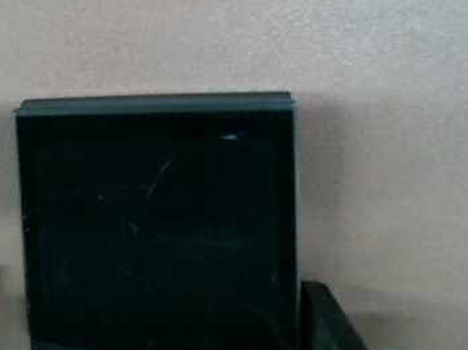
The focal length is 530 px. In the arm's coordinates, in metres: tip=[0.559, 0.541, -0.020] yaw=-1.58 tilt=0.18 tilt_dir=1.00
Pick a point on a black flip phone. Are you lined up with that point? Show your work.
Black flip phone: at (157, 246)
Where the gripper would land: (151, 289)
Error right in the picture ~ 0.009 m
Error up in the picture ~ 0.023 m
Picture right, in the arm's axes = (cos(yaw), sin(yaw)) = (cos(-1.58), sin(-1.58)) = (-0.009, -1.000)
Picture up, in the arm's axes = (-sin(yaw), cos(yaw)) = (1.000, -0.009)
Move = error right * picture right + error up * picture up = 0.009 * (-0.009, -1.000) + 0.023 * (1.000, -0.009) = (0.023, -0.009) m
Goal = tip + move = (0.559, 0.541) + (0.023, -0.009) = (0.582, 0.532) m
Length of the move = sqrt(0.023**2 + (-0.009)**2) = 0.025 m
Lined up (within 0.02 m)? 0.025 >= 0.02, so no
